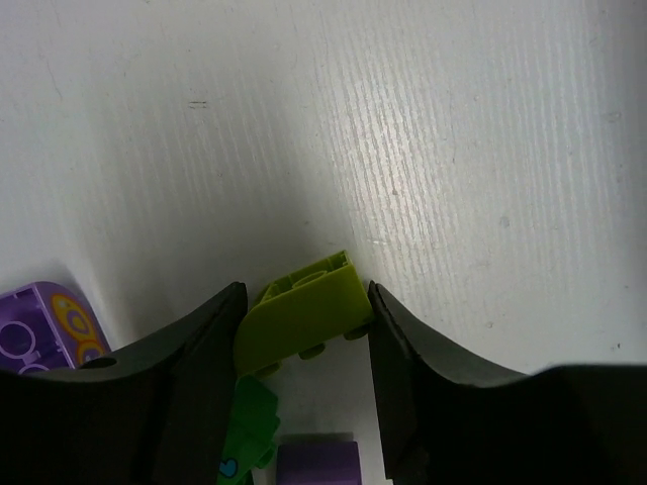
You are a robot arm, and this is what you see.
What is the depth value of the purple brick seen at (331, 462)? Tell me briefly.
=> 14.9 cm, roughly.
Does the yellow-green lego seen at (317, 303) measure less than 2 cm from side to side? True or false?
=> False
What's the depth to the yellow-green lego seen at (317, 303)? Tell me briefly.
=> Depth: 11.9 cm.
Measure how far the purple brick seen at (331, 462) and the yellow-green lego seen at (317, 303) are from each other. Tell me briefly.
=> Looks like 7.1 cm.
